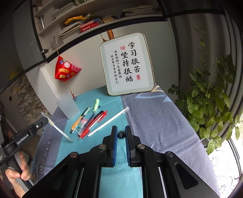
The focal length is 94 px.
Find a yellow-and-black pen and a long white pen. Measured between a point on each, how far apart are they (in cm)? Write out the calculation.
Yellow-and-black pen: pixel (79, 120), depth ≈ 32.4 cm
Long white pen: pixel (108, 121), depth ≈ 28.0 cm
Difference across the image ≈ 12.0 cm
Depth difference = 32.4 − 28.0 = 4.4 cm
Total distance = √(difference across the image² + depth difference²) = √(12.0² + 4.4²) = 12.8 cm
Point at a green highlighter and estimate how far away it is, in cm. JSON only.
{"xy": [96, 105], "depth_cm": 35.9}
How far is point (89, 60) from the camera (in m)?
0.60
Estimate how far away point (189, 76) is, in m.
0.61
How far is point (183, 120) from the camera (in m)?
0.20
